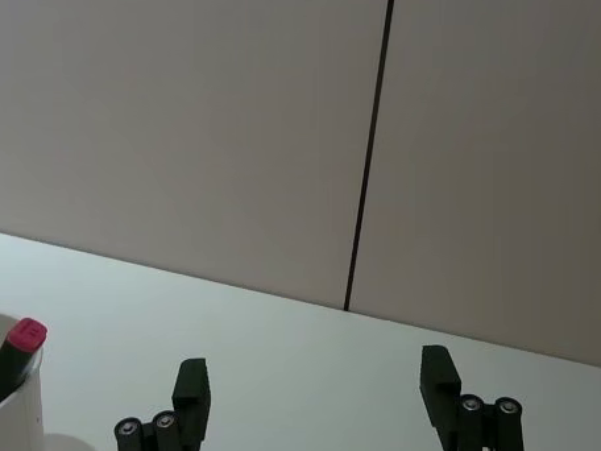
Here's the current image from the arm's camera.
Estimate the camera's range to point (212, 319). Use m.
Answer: 0.443 m
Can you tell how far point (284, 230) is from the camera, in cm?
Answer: 44.5 cm
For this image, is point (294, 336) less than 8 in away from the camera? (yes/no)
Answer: no
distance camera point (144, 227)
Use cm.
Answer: 48.2 cm
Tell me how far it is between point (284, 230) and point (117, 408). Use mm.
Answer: 187 mm
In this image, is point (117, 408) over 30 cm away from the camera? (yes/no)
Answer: yes
